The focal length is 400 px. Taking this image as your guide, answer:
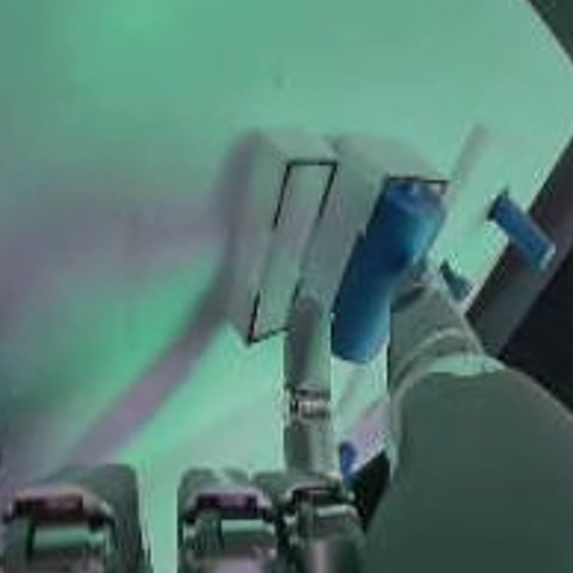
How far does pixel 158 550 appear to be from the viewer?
0.617ft

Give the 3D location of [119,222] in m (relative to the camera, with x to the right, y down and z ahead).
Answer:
(-0.042, -0.014, 0.099)

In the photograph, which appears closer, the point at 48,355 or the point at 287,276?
the point at 48,355

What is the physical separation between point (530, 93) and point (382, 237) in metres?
0.13

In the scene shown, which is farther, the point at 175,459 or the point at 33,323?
the point at 175,459

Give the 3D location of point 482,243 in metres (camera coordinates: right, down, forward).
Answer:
(0.132, -0.029, 0.256)

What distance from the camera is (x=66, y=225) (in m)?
0.09

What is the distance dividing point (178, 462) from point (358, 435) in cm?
21.4

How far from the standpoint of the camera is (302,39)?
0.10 metres

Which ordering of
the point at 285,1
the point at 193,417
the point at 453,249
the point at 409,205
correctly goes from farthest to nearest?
1. the point at 453,249
2. the point at 193,417
3. the point at 409,205
4. the point at 285,1

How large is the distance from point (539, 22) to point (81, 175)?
188 mm

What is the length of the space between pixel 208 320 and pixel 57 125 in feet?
0.24

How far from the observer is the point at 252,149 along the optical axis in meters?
0.11

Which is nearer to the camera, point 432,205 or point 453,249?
point 432,205

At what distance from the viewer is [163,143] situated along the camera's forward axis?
0.316 ft

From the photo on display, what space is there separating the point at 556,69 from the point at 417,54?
0.408ft

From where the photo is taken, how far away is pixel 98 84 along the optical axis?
3.13 inches

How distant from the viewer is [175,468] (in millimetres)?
167

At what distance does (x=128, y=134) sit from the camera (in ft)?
0.29

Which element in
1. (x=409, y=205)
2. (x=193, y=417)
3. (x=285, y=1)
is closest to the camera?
(x=285, y=1)

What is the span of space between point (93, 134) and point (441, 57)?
0.12 metres

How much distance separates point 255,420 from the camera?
19.5cm

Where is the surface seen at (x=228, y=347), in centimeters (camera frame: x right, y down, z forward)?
(-2.2, 1.8, 15.2)
